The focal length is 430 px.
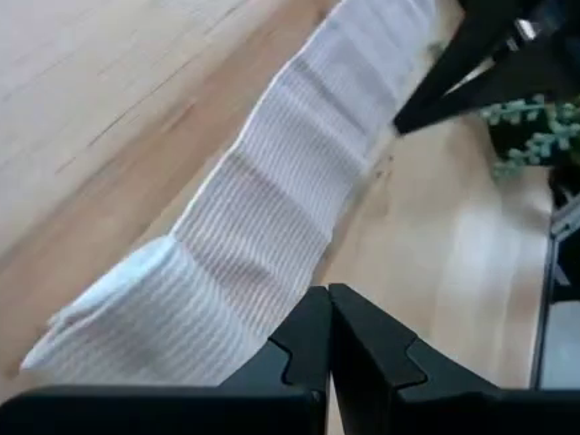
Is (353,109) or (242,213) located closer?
(242,213)

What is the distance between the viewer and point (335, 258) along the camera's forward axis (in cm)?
24.2

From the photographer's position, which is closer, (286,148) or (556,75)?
(556,75)

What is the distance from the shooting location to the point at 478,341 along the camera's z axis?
1.039ft

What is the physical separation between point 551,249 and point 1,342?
0.487 meters

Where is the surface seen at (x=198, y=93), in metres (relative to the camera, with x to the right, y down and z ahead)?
(-0.044, -0.060, 0.210)

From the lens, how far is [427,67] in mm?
368

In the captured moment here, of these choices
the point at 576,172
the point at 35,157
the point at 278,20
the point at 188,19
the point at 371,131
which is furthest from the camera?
the point at 576,172

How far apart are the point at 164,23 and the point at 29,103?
0.078 m

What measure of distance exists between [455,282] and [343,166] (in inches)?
5.10

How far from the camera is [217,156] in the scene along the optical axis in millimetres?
208

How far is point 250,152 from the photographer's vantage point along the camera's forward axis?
221 millimetres

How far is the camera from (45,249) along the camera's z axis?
0.496ft

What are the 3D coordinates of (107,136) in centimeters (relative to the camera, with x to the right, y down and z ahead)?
(-7.4, -3.3, 17.6)

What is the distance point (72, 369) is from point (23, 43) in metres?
0.122

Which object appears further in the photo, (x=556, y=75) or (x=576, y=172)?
(x=576, y=172)

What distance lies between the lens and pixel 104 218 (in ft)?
0.547

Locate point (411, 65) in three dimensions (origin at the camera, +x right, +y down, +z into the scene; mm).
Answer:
(99, -123, 351)

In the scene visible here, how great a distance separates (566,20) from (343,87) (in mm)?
136

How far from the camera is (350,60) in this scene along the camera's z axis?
298 mm

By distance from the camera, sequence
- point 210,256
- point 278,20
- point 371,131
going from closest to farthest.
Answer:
point 210,256
point 278,20
point 371,131

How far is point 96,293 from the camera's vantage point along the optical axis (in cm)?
15.4

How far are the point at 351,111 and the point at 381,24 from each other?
0.328 feet
